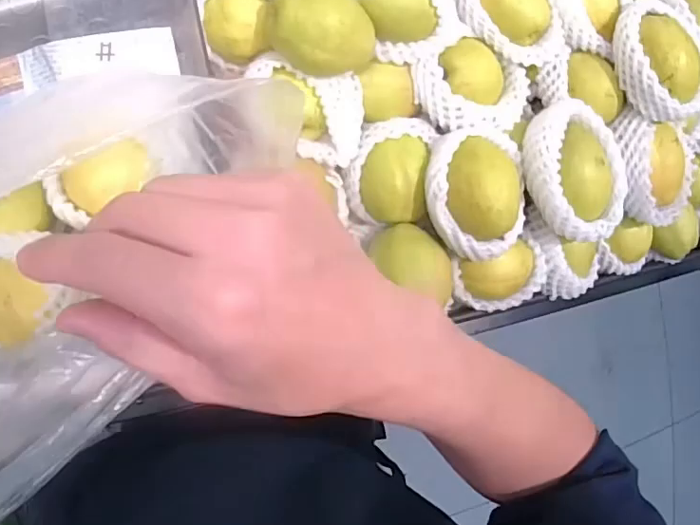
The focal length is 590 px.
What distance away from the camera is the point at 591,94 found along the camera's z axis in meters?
0.425

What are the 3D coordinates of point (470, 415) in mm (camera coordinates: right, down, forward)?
(56, 67, 254)

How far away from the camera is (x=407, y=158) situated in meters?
0.413

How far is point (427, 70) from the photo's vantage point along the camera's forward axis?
40.4 cm

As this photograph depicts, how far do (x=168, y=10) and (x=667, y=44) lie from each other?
1.215ft

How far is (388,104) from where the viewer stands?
1.352 ft

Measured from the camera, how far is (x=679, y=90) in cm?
38.4

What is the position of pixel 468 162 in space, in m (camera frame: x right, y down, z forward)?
(0.082, -0.068, 0.393)

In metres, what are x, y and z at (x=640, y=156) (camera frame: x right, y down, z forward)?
(0.233, -0.088, 0.423)

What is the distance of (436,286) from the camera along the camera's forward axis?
41.4cm

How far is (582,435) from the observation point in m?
0.313

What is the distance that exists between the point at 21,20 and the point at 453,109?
0.315m

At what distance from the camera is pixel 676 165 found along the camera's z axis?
1.426ft

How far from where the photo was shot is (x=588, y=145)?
1.324 ft
